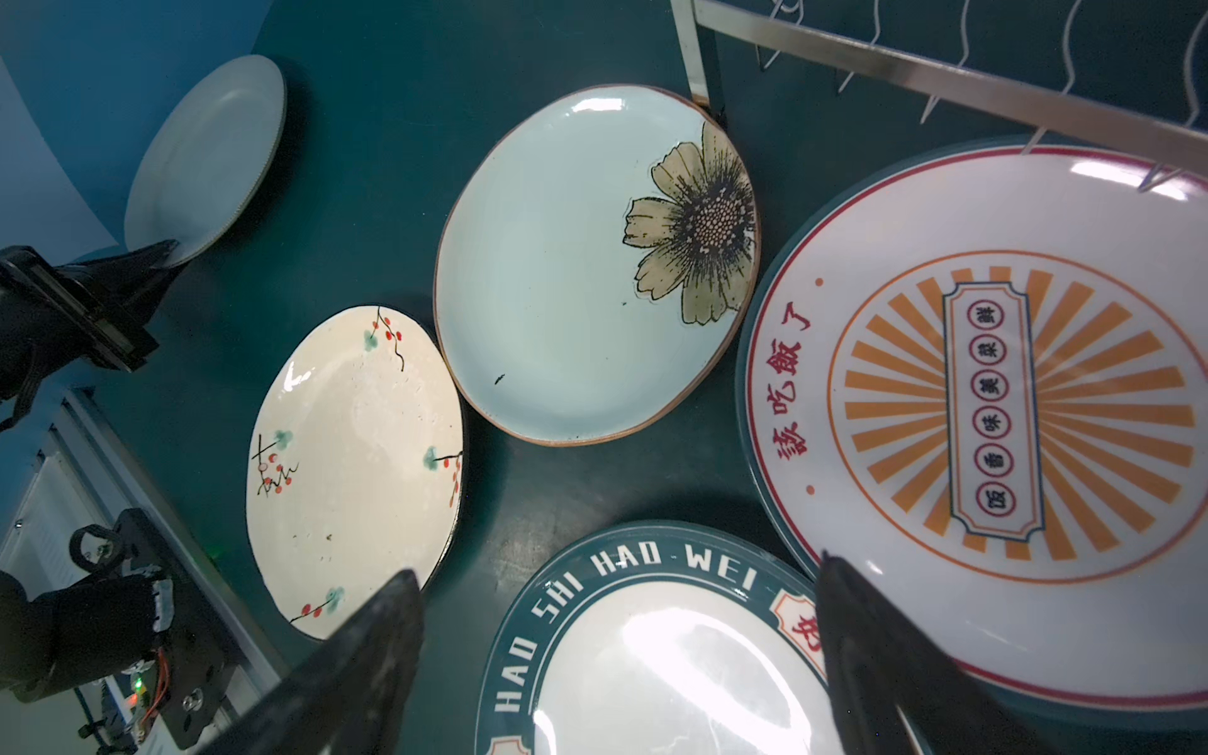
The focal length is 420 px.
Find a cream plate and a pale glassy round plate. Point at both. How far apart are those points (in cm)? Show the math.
Cream plate: pixel (975, 379), depth ≈ 17.8 cm
Pale glassy round plate: pixel (598, 263), depth ≈ 25.3 cm
Gap across the image ≈ 17.1 cm
Depth gap = 25.3 − 17.8 = 7.5 cm
Distance = √(gap across the image² + depth gap²) = √(17.1² + 7.5²) = 18.7 cm
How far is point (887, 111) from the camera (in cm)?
21.4
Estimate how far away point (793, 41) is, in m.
0.156
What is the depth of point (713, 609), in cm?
19.5
